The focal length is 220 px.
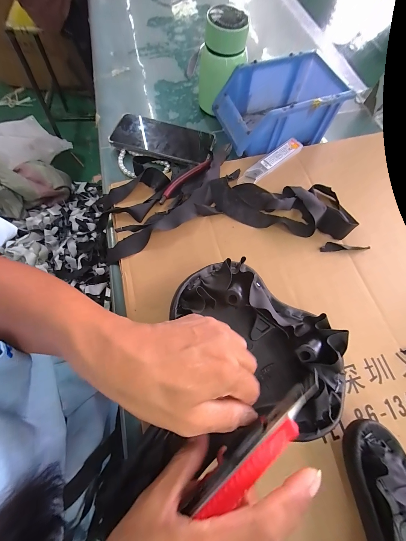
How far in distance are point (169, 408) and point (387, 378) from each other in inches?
9.96

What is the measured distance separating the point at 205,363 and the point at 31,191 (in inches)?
48.95

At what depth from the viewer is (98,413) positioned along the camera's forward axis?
329 millimetres

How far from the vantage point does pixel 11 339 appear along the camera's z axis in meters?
0.178

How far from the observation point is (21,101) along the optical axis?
166.9 centimetres

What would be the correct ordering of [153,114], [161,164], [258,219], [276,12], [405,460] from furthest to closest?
[276,12] → [153,114] → [161,164] → [258,219] → [405,460]

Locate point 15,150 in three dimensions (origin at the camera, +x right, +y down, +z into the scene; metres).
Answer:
(-0.946, -0.606, 1.088)

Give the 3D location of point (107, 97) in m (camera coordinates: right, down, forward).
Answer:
(-0.195, -0.352, 0.439)

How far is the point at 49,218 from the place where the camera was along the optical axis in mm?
1071

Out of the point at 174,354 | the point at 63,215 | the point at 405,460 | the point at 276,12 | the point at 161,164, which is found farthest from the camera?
the point at 63,215

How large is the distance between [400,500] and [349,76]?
0.704 metres

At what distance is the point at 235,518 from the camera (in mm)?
113

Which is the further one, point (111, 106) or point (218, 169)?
point (111, 106)

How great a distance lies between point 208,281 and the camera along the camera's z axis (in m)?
0.220

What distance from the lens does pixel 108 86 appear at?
1.476 ft

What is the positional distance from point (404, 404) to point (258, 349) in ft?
0.564

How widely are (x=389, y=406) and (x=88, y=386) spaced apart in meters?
0.393

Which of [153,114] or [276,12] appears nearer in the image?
[153,114]

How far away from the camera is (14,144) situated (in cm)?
107.6

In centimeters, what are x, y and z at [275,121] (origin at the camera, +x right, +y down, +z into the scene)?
(10.4, -21.3, 30.8)

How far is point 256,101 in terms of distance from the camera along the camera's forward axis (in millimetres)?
388

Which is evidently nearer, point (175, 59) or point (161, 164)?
point (161, 164)

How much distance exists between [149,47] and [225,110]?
0.324 metres
